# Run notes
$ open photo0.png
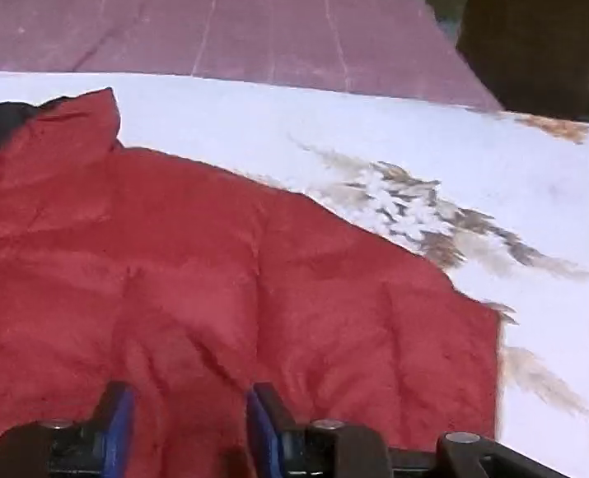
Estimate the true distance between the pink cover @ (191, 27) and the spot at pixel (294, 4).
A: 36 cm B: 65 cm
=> A
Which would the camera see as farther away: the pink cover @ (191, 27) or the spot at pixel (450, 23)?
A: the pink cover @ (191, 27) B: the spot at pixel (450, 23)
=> B
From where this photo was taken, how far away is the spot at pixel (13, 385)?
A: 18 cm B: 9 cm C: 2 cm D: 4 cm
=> A
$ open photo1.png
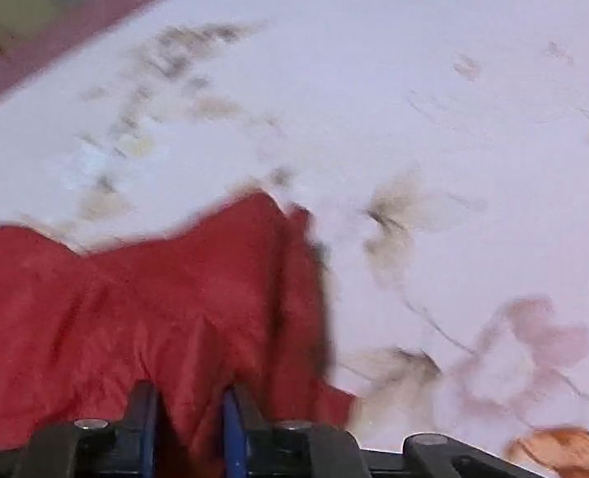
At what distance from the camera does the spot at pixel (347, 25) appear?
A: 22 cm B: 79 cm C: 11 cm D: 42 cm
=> D
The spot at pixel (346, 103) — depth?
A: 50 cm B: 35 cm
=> B
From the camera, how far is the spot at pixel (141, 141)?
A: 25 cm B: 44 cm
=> B
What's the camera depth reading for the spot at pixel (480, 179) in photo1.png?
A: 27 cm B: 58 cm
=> A
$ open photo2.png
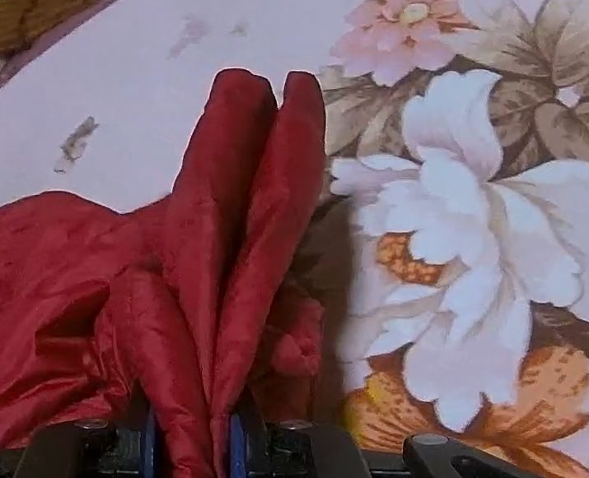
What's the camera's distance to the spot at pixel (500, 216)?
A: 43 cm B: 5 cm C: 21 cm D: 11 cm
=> C
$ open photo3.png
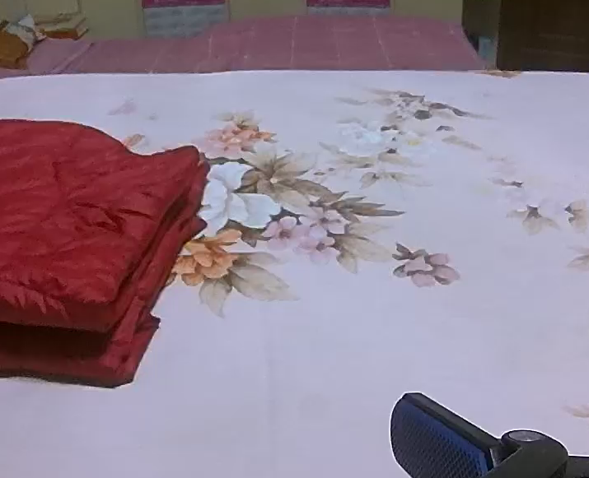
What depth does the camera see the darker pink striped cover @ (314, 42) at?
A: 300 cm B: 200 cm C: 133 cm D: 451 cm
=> B
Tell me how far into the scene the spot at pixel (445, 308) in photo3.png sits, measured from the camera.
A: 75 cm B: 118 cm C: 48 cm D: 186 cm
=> C
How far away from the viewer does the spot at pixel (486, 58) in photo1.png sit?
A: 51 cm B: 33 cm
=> B
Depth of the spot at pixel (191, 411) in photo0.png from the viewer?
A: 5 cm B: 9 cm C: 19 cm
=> C
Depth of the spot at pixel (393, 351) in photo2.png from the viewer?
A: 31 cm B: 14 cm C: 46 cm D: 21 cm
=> D
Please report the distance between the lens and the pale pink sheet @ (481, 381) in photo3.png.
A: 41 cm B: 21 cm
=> A
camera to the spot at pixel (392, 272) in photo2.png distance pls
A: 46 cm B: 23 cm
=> B
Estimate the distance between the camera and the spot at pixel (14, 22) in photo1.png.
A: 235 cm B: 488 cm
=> A
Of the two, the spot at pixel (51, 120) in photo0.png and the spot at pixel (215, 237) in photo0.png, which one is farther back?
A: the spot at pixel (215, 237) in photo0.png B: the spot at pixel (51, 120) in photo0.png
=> B
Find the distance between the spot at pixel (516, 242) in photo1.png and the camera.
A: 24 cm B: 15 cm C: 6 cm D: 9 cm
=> A
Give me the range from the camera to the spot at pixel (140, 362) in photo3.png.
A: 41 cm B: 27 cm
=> A
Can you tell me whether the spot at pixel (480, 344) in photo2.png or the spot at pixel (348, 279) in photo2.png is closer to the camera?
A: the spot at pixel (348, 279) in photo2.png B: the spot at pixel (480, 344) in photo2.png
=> B
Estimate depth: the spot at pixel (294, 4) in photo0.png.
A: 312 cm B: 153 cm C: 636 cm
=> B
